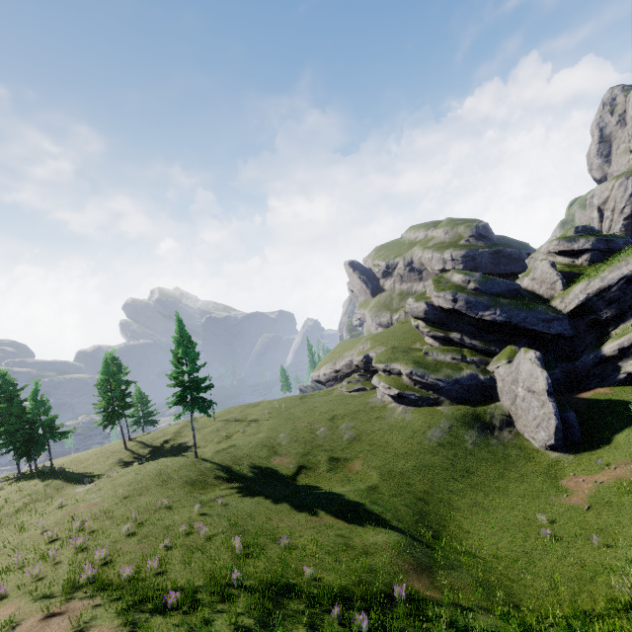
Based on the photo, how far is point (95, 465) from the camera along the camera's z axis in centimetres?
3966

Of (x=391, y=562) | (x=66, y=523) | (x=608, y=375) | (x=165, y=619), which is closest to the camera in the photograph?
(x=165, y=619)

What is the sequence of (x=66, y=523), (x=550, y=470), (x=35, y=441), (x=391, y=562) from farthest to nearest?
(x=35, y=441), (x=550, y=470), (x=66, y=523), (x=391, y=562)

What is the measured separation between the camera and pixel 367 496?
2481cm

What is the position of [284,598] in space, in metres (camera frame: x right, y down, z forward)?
(-1.29, 11.72, 13.09)

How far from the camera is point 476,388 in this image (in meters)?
36.9

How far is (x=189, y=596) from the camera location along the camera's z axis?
12.9m

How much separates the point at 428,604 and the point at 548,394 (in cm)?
2252

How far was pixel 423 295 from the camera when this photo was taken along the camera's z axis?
45.9 m

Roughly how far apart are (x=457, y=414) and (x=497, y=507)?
11.3 m

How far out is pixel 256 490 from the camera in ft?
88.0

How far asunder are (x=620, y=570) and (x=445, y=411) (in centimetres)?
1918

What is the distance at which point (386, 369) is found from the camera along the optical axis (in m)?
42.5

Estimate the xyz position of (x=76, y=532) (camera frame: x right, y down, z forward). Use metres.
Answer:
(-16.12, 14.59, 21.27)

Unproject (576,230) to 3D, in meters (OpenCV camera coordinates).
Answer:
(33.61, -11.03, 40.81)

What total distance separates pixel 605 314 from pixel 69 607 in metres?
45.7

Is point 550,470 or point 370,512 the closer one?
point 370,512

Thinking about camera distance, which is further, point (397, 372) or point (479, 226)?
point (479, 226)

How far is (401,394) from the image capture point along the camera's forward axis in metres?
38.8

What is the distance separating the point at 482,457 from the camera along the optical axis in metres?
29.1

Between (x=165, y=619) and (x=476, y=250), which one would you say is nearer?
(x=165, y=619)

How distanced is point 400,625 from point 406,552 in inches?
229

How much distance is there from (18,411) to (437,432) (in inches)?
1875
